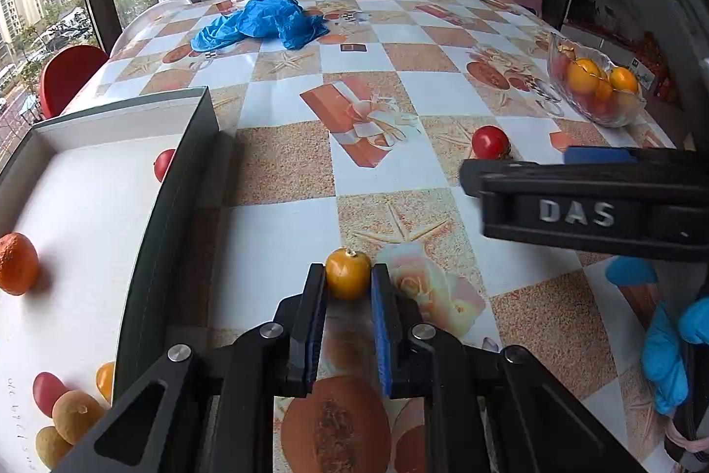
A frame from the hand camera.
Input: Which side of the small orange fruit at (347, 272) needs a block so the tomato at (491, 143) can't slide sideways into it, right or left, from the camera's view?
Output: right
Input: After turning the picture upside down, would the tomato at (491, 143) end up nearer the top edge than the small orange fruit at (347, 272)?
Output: no
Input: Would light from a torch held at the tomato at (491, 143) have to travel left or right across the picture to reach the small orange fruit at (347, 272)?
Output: left
